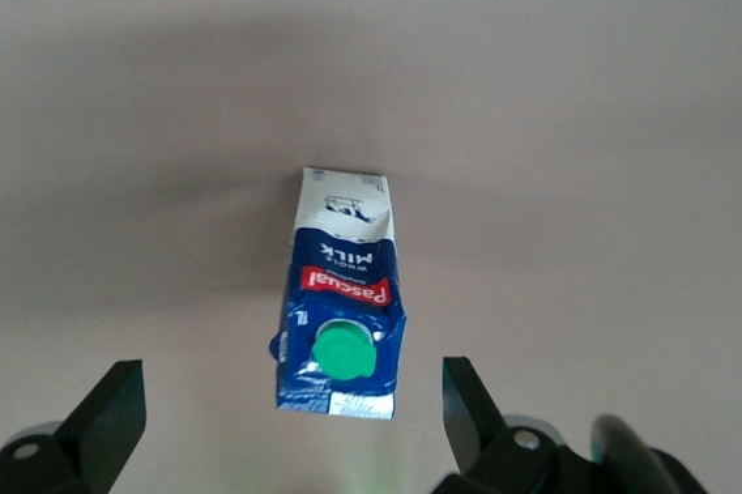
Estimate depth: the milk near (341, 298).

29.7 centimetres

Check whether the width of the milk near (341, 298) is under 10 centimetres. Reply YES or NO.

YES

